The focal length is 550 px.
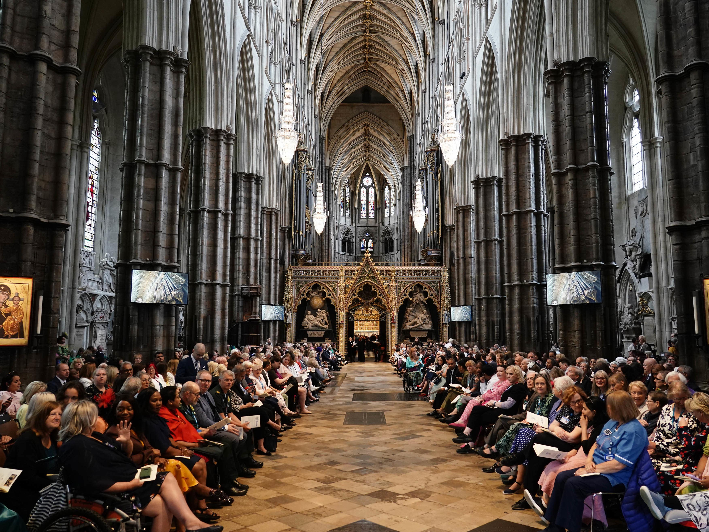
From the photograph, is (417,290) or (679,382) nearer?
(679,382)

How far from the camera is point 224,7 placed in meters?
16.6

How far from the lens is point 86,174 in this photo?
19947mm

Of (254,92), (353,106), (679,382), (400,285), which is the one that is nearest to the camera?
(679,382)

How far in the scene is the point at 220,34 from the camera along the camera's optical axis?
16540 millimetres

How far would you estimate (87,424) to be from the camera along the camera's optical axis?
12.9 ft

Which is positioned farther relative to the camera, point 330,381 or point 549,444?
point 330,381

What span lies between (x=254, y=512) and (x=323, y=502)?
2.25 feet

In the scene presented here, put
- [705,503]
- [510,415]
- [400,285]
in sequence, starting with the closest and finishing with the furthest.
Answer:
[705,503] → [510,415] → [400,285]

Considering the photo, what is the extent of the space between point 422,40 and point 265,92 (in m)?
20.7

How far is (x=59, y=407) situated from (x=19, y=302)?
165 inches

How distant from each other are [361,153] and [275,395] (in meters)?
53.0

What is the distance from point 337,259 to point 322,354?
3690 cm

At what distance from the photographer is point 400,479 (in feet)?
20.8

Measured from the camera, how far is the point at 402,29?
41.4 meters

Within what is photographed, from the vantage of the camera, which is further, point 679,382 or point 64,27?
point 64,27

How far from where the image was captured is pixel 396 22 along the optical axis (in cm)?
4139

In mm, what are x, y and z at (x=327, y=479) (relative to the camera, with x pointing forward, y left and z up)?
(6367, 314, -2471)

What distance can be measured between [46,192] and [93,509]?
598 centimetres

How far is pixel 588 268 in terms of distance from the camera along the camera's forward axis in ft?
37.2

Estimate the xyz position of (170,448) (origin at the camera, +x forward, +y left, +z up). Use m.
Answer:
(5.07, 1.68, -1.67)

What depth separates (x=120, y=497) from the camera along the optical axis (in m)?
3.93

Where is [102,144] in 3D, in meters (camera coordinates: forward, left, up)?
(22.37, 10.13, 4.88)
